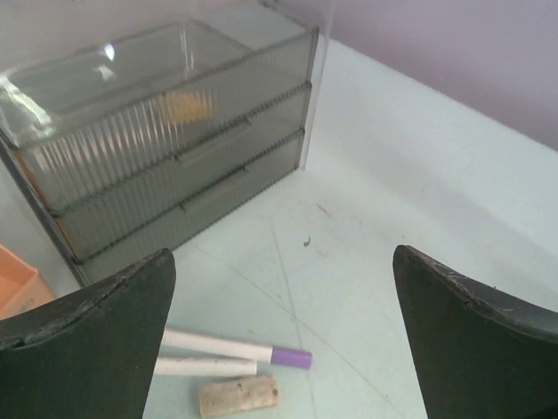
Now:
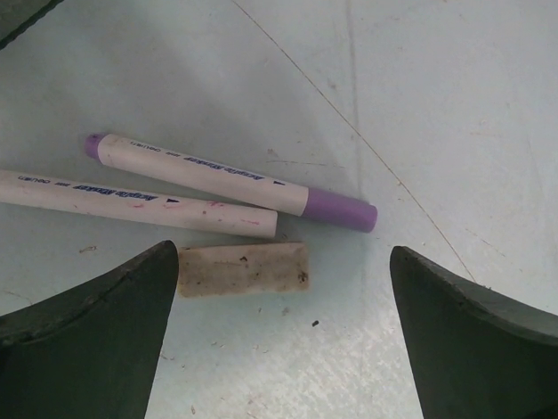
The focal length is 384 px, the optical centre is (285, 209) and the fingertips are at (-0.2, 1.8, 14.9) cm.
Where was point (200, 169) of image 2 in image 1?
[213, 339]
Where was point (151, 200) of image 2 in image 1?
[185, 359]
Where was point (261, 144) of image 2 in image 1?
[244, 328]
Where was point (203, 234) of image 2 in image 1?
[215, 377]
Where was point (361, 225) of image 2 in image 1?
[304, 364]
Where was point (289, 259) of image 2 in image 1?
[266, 383]
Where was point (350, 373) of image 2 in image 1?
out of view
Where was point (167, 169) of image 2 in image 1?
[195, 341]
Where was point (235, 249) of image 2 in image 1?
[234, 381]
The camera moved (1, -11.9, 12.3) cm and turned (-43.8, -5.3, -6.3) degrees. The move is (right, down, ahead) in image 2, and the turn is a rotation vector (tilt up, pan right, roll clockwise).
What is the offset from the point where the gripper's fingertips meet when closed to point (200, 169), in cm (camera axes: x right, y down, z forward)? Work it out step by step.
Same point in image 1: (213, 339)
Lens distortion: small
Corrected for the turn = (213, 339) rotated by (43.8, 5.3, 6.3) degrees = (251, 22)
Parallax in y = 22 - 169 = -147 px
Pixels from centre = 22 - 209 = -187 px
Depth = (focal length * move down - pixels from centre * move ahead) / parallax = (384 * (-11.9) - (-187) * 12.3) / (-147) = (-4569.6 - (-2300.1)) / (-147) = -2269.5 / (-147) = 15.4 cm
Right of the camera = (x - centre x) * depth / focal length = (200 - 285) * 15.4 / 384 = -3.4 cm
Down from the camera = (y - centre y) * depth / focal length = (169 - 209) * 15.4 / 384 = -1.6 cm
Offset = (right, down, depth) - fingertips = (-3.4, -1.6, 15.4) - (-0.2, 1.8, 14.9) = (-3.2, -3.4, 0.5) cm
Between the fingers? no
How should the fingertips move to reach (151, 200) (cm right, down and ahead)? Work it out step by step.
Same point in image 1: (185, 359)
Lens distortion: small
Corrected for the turn = (185, 359) rotated by (43.8, 5.3, 6.3) degrees = (224, 40)
Parallax in y = 40 - 200 = -160 px
Pixels from centre = 40 - 209 = -169 px
Depth = (focal length * move down - pixels from centre * move ahead) / parallax = (384 * (-11.9) - (-169) * 12.3) / (-160) = (-4569.6 - (-2078.7)) / (-160) = -2490.9 / (-160) = 15.6 cm
Right of the camera = (x - centre x) * depth / focal length = (151 - 285) * 15.6 / 384 = -5.4 cm
Down from the camera = (y - centre y) * depth / focal length = (200 - 209) * 15.6 / 384 = -0.4 cm
Offset = (right, down, depth) - fingertips = (-5.4, -0.4, 15.6) - (-0.2, 1.8, 14.9) = (-5.2, -2.2, 0.7) cm
Between the fingers? no
